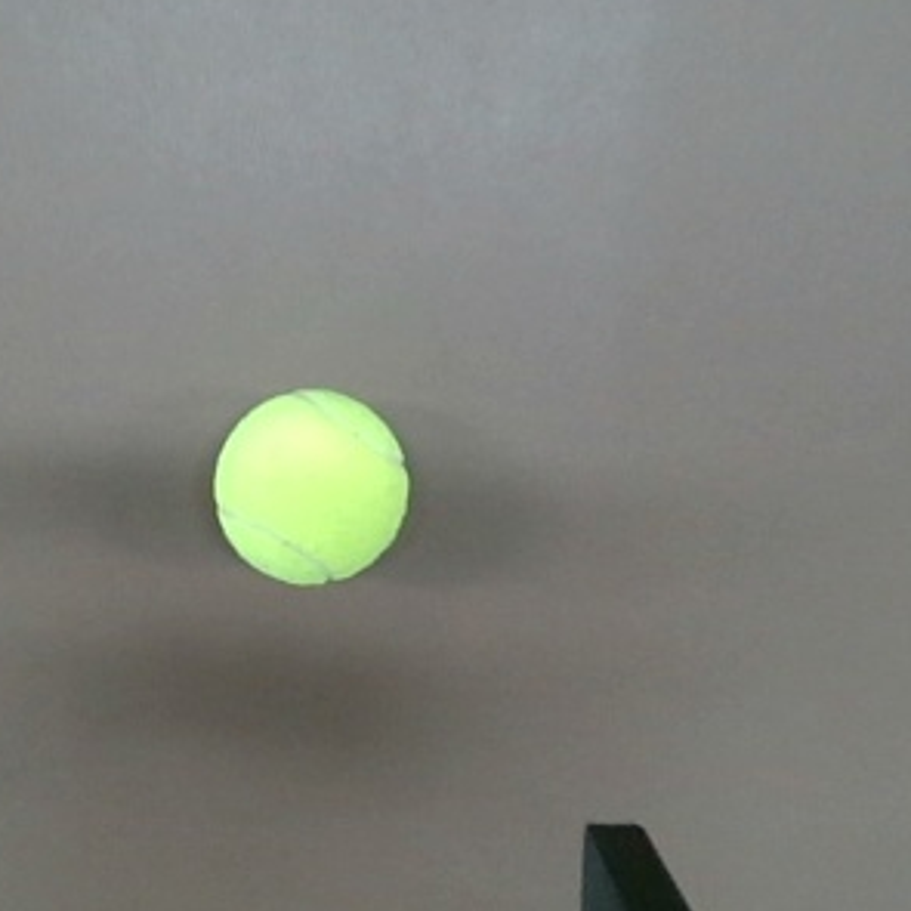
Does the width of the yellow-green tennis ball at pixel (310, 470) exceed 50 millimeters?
yep

